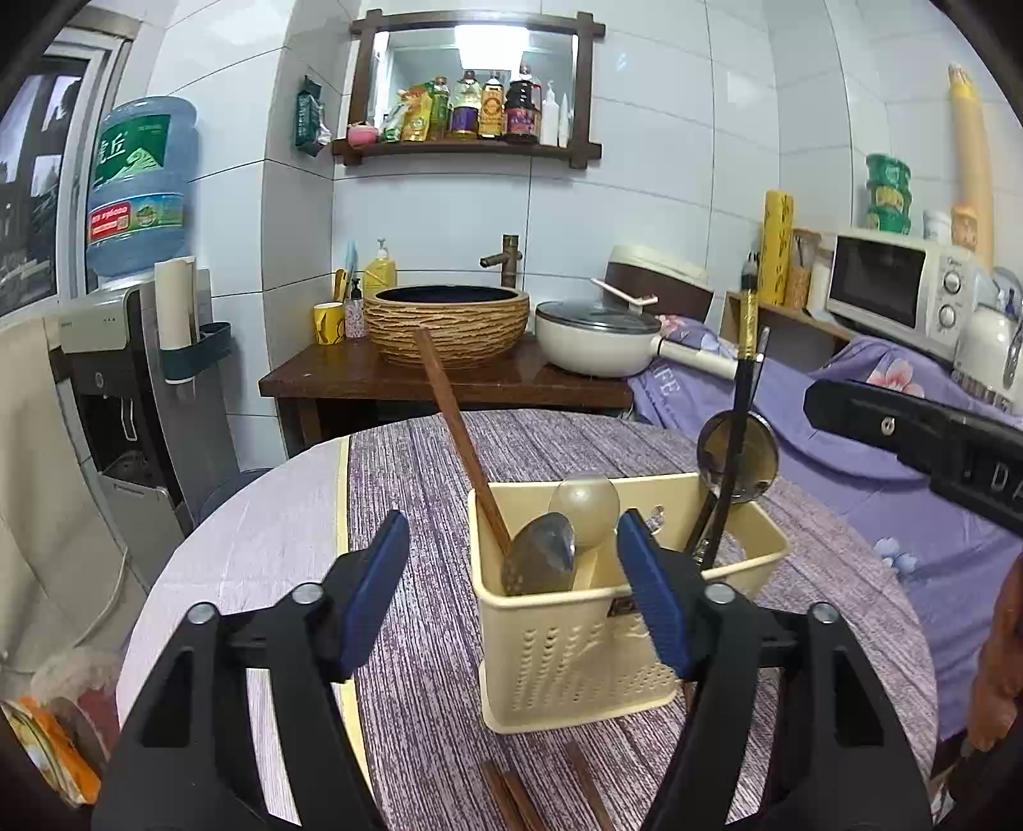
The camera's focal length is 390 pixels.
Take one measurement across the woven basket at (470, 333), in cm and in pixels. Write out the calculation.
Actual span ~ 33.9 cm
Edges: (367, 325), (524, 328)
Apparent span = sqrt((524 - 367)**2 + (328 - 325)**2) = 157 px
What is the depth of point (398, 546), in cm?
10.7
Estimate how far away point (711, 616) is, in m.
0.068
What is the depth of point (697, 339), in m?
0.769
